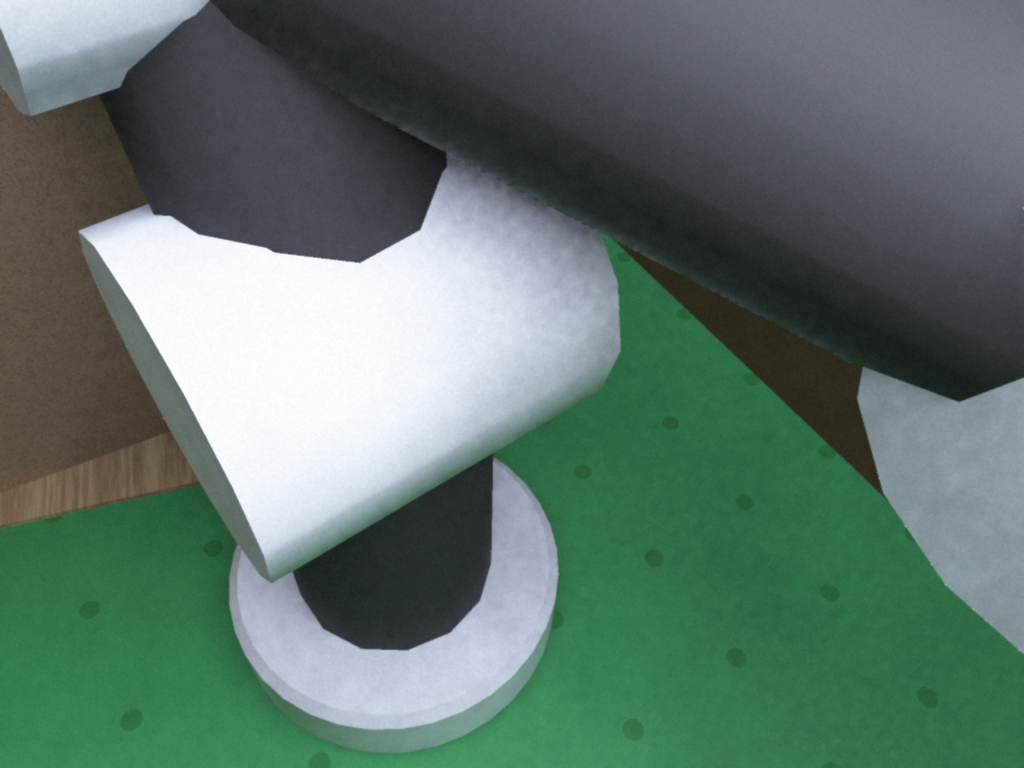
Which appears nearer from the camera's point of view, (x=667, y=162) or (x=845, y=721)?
(x=667, y=162)

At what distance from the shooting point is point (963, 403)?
6.36 inches

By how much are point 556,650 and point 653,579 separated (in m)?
0.06

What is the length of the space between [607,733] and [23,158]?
0.30 meters

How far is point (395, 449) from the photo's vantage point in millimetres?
216

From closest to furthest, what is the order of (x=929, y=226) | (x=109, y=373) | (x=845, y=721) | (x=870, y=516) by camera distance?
(x=929, y=226) < (x=845, y=721) < (x=109, y=373) < (x=870, y=516)

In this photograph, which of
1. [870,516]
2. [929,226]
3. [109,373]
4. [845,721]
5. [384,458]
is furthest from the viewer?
[870,516]

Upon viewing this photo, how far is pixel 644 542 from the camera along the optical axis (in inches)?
16.11

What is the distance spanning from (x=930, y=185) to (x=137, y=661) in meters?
0.35

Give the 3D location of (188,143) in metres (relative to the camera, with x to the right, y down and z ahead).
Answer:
(-0.069, -0.051, 0.191)

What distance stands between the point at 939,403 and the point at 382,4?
0.407ft

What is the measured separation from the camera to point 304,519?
0.21m

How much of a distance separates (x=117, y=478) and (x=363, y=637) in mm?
167

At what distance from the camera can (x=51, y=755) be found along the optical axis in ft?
1.13

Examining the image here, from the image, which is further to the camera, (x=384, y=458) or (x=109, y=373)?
(x=109, y=373)

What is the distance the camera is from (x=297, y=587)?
35.3 centimetres

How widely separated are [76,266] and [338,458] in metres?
0.20

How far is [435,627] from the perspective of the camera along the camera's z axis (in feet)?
1.09

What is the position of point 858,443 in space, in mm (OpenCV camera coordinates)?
(510, 88, 1313)

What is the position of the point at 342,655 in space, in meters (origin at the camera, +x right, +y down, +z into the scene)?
(-0.064, 0.102, 0.336)

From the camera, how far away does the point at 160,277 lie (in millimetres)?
194

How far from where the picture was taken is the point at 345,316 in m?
0.20
